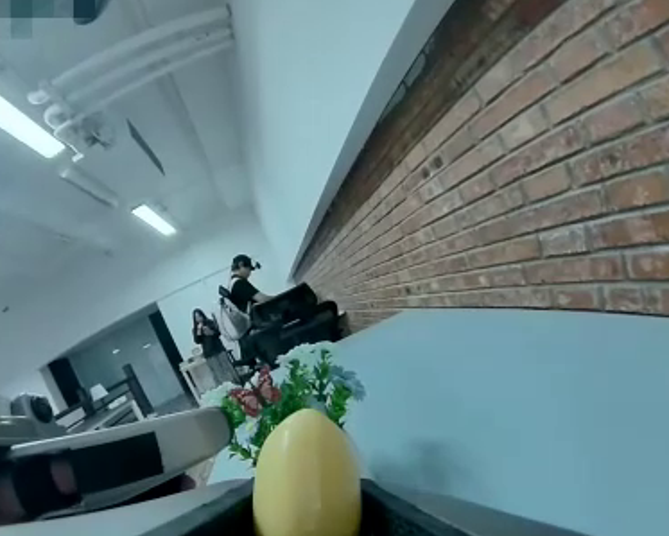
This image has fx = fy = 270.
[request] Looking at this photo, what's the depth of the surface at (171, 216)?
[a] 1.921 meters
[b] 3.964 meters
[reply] b
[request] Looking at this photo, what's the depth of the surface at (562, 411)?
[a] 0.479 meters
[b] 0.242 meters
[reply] b
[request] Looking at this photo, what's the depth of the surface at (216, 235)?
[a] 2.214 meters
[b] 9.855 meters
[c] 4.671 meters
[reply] c
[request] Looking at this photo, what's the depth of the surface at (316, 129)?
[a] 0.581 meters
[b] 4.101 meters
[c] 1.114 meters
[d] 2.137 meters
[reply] c
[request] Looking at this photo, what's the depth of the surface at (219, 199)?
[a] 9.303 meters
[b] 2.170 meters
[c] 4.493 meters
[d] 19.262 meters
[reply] c
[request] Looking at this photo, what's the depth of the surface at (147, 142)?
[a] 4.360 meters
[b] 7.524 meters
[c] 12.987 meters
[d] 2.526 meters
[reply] d
